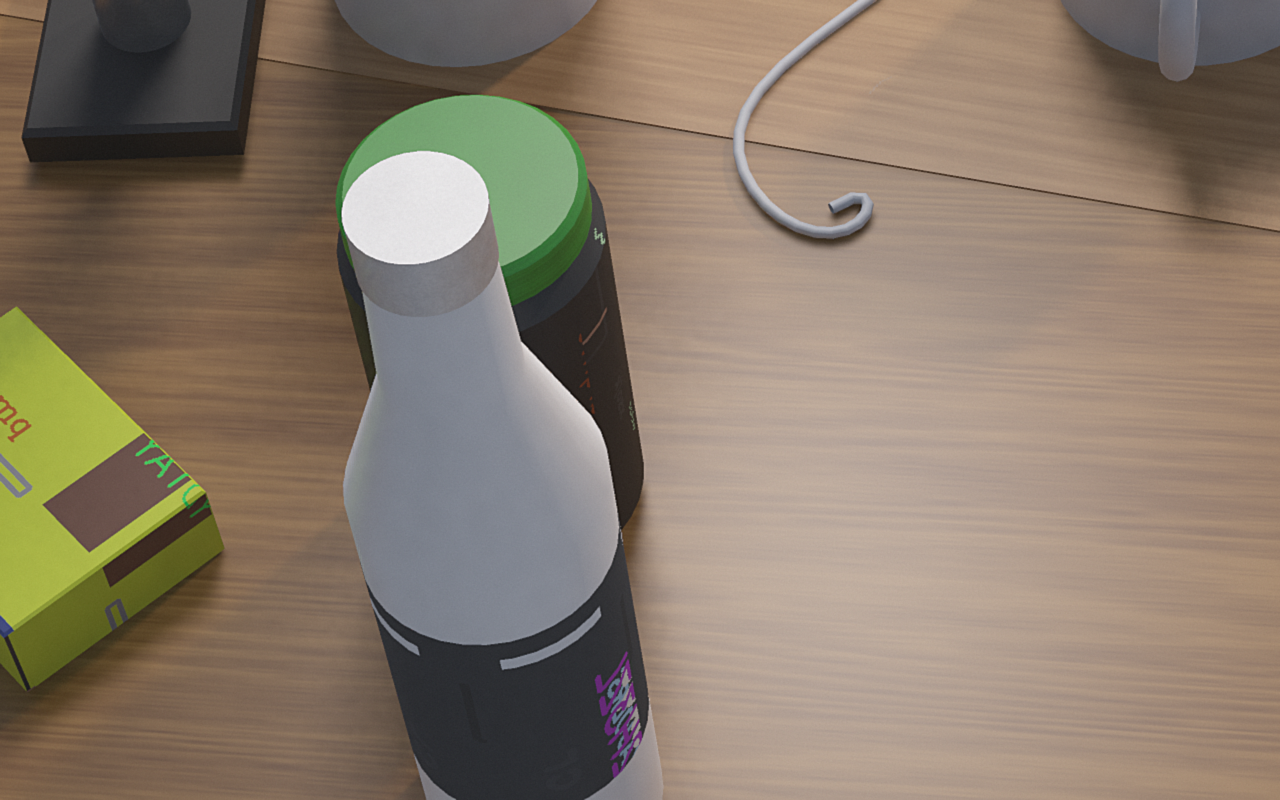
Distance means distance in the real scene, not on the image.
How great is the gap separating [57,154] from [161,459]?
142 millimetres

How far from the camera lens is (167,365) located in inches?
38.56

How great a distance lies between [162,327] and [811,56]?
0.209 meters

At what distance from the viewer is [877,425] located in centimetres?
94.3

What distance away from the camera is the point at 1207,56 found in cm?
100.7

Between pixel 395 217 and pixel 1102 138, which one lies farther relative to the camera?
pixel 1102 138

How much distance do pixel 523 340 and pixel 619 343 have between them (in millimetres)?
48

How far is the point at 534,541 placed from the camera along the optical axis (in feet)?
2.467

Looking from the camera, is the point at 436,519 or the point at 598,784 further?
the point at 598,784

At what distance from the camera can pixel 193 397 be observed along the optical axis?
3.187ft

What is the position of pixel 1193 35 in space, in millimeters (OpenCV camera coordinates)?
(153, -101, 952)

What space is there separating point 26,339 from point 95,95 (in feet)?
0.336

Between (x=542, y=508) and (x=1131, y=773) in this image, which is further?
(x=1131, y=773)

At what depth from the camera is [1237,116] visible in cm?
99.7

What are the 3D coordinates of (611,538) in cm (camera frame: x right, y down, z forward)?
(-0.6, 3.1, 77.9)

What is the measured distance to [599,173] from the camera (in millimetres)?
1008

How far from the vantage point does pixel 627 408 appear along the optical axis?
899 millimetres
